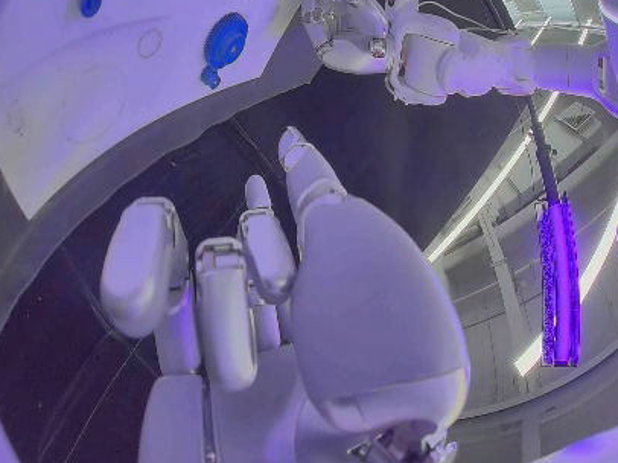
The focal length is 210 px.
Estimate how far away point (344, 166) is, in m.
1.09
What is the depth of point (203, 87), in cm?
23.8
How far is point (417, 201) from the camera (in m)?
1.17
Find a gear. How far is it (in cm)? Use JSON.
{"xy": [224, 40], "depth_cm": 18.5}
